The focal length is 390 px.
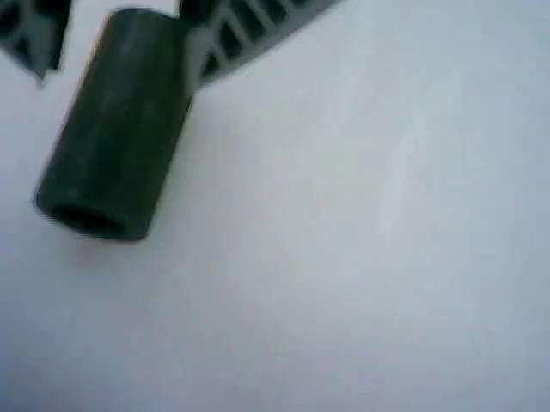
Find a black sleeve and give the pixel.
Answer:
[113,141]

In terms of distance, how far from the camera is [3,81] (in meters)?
0.15

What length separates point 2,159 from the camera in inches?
6.48
